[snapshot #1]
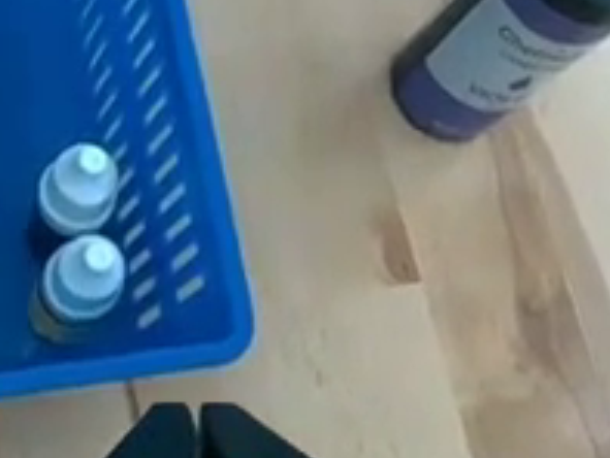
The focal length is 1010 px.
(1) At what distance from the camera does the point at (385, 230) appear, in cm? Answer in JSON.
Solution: {"estimate_cm": 28.6}
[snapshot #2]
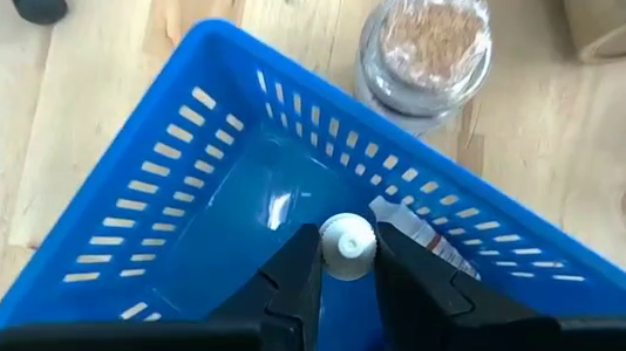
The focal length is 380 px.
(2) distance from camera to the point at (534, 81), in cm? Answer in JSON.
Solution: {"estimate_cm": 15.9}
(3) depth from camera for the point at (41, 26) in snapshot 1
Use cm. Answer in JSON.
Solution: {"estimate_cm": 26.7}
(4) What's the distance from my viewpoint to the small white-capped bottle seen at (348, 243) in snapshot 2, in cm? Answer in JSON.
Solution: {"estimate_cm": 9.4}
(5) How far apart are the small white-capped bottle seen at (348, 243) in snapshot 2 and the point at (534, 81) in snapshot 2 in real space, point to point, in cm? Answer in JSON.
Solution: {"estimate_cm": 12.1}
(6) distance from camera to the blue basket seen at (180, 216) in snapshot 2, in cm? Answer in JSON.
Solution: {"estimate_cm": 15.4}
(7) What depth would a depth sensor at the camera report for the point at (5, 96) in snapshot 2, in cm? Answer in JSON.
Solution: {"estimate_cm": 17.4}
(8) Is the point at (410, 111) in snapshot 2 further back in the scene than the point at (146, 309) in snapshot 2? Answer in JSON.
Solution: {"estimate": false}
